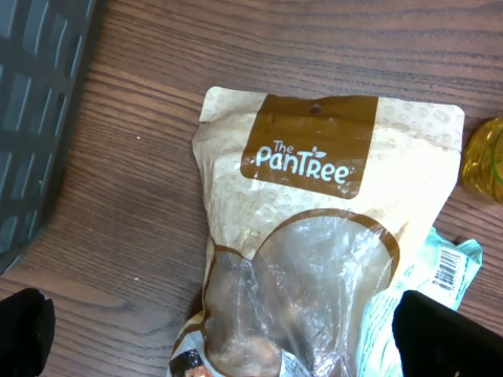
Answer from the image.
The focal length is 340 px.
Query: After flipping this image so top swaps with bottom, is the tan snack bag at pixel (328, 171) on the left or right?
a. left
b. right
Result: b
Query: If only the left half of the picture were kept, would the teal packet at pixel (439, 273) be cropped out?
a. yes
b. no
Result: a
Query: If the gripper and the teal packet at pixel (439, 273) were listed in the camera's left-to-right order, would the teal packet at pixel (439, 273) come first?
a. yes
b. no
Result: b
